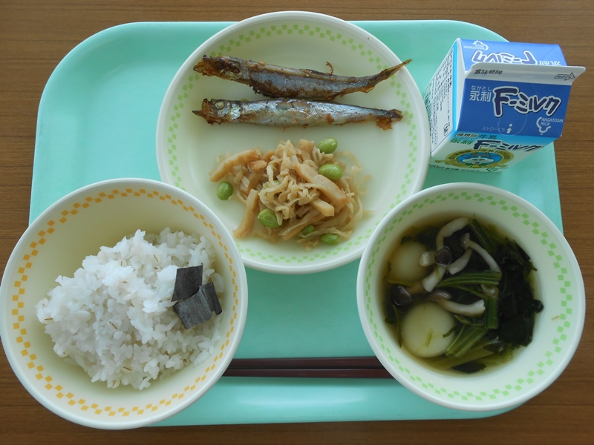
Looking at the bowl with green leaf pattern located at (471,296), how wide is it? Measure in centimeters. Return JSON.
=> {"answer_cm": 14.4}
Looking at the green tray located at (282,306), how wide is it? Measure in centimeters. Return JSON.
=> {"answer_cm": 35.1}
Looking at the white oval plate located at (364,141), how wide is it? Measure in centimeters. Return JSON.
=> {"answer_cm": 19.3}
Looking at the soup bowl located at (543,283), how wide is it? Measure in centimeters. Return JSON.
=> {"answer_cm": 13.4}
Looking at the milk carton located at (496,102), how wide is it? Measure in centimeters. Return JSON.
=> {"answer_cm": 8.0}
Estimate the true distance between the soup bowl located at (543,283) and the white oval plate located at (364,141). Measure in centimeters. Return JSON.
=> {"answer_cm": 15.8}
